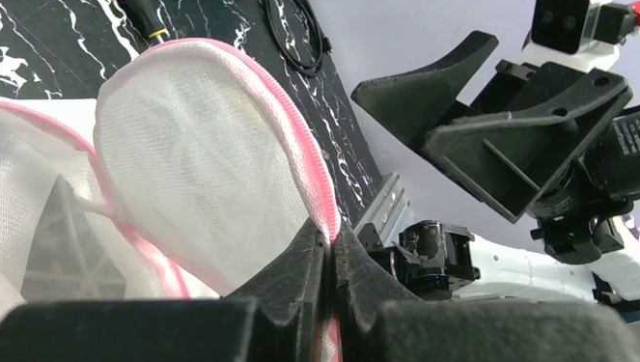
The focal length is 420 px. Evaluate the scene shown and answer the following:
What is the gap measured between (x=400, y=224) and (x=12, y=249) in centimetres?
60.8

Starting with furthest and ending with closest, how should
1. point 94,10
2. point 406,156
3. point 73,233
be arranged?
point 406,156, point 94,10, point 73,233

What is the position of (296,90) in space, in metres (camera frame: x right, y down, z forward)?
(-0.030, -0.120, 0.555)

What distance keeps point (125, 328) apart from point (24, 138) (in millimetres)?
242

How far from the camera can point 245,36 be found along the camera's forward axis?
1.592 feet

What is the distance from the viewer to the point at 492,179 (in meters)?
0.228

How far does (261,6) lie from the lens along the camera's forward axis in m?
0.534

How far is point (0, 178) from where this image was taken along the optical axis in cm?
21.9

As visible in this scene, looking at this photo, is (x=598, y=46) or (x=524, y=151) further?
(x=598, y=46)

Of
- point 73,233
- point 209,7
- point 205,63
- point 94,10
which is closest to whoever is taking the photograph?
point 205,63

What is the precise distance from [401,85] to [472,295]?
0.323 metres

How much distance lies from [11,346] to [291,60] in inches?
21.73

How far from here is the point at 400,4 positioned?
664mm

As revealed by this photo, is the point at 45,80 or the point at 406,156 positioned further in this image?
the point at 406,156

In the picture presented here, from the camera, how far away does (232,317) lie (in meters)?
0.034

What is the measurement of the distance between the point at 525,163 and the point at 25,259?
281 millimetres

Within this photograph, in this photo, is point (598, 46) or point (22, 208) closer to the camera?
point (22, 208)

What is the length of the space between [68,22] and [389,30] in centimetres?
50.6

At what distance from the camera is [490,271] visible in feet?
1.570

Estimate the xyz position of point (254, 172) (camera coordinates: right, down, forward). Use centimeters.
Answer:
(-2.3, -0.3, 14.6)

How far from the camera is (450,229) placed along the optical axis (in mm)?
485

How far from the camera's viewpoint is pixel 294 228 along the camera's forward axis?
0.474 feet

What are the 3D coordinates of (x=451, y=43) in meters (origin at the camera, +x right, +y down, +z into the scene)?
(0.211, -0.220, 0.657)
